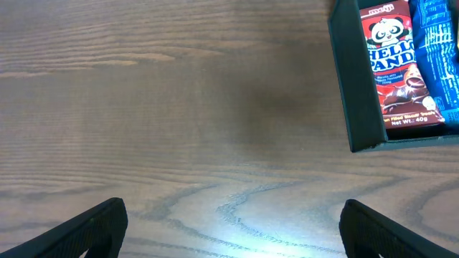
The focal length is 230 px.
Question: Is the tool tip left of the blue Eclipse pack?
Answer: yes

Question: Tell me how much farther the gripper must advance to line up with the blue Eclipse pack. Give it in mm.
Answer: That'd be 173 mm.

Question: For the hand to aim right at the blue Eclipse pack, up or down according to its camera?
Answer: The answer is up.

